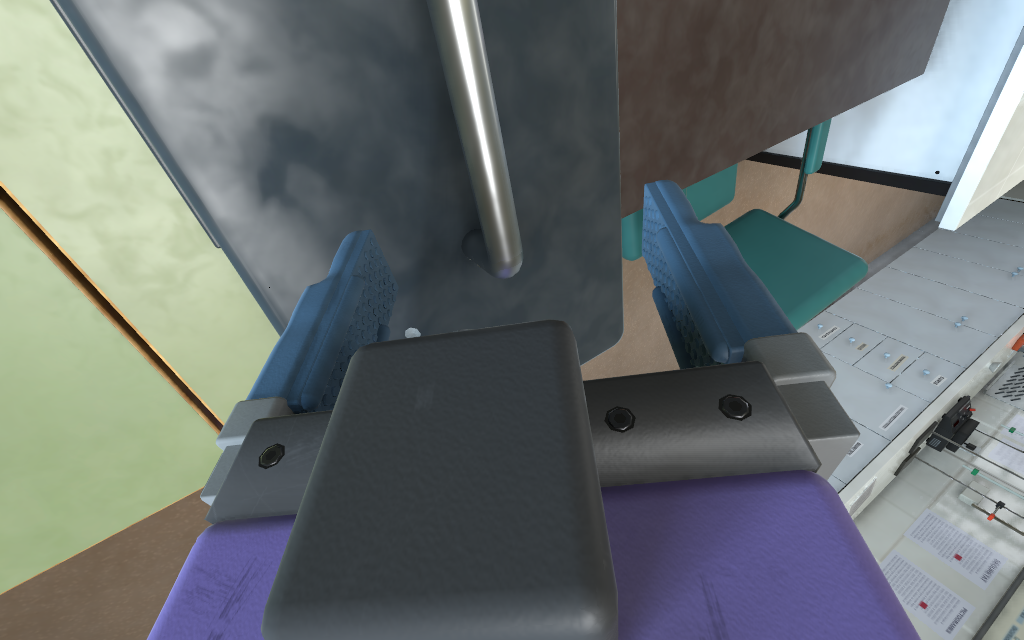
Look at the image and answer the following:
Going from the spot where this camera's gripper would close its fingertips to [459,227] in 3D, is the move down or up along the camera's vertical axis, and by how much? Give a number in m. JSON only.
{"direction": "up", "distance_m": 0.039}

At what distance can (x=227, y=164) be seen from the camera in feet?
0.742

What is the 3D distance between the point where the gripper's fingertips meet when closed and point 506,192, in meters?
0.107

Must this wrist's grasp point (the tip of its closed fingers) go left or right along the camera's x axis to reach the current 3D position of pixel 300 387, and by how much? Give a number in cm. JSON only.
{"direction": "left", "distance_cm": 4.9}

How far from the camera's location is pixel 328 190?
0.257m

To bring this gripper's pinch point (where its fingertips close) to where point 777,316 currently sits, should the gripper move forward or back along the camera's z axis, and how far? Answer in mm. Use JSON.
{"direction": "back", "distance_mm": 66}

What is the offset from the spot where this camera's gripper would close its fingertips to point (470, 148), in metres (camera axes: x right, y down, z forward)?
(-0.022, -0.065, 0.078)

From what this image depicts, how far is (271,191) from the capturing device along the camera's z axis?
0.794 feet

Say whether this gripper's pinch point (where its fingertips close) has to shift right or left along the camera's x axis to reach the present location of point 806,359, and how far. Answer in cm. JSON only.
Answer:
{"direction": "right", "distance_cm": 5.6}

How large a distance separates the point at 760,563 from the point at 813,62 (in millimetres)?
1123

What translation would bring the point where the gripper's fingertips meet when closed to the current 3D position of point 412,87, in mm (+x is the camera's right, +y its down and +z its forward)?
(-59, -111, 100)

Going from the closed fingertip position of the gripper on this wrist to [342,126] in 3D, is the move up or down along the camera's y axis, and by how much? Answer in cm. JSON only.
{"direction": "up", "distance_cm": 8.3}

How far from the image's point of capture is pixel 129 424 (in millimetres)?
450

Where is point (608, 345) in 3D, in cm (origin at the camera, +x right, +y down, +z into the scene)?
(10.9, 2.9, 47.7)

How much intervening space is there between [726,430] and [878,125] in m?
1.696

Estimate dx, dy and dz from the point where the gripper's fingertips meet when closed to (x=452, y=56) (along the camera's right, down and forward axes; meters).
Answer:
(-0.028, -0.099, 0.051)

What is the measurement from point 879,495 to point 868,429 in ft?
2.098

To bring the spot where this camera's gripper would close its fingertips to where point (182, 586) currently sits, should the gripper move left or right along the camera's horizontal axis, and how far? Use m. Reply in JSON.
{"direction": "left", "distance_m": 0.047}

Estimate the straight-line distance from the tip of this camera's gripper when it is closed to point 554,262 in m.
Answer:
0.228

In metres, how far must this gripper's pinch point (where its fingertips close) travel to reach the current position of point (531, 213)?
0.196
